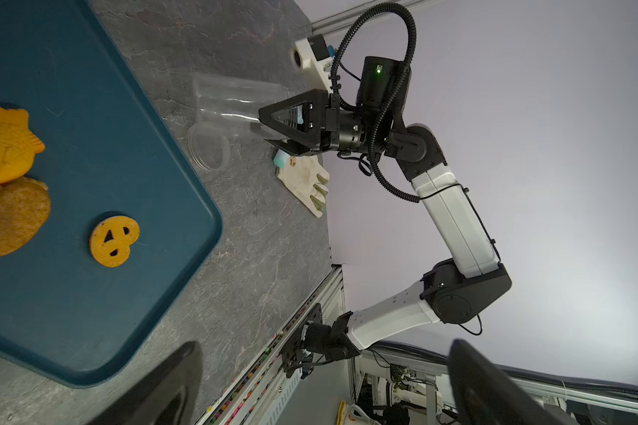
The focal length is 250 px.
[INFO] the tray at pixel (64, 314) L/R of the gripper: Left
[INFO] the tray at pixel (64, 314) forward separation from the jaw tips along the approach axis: 9 cm
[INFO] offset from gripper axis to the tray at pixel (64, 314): Left: 22 cm / down: 8 cm
